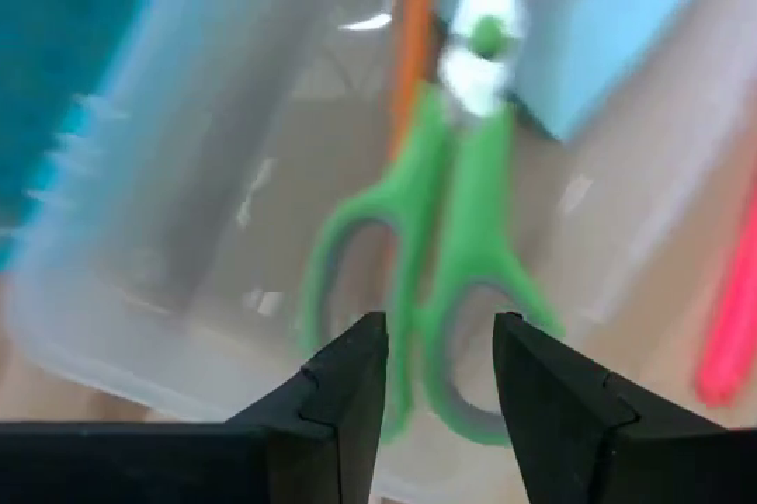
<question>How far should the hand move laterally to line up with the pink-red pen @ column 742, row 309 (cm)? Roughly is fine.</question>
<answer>Around 12 cm right.</answer>
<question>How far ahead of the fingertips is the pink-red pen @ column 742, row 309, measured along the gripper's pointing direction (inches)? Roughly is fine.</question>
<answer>Roughly 2 in.</answer>
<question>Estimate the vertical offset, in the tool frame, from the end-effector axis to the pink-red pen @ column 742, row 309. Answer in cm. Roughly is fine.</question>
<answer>It's 2 cm down.</answer>
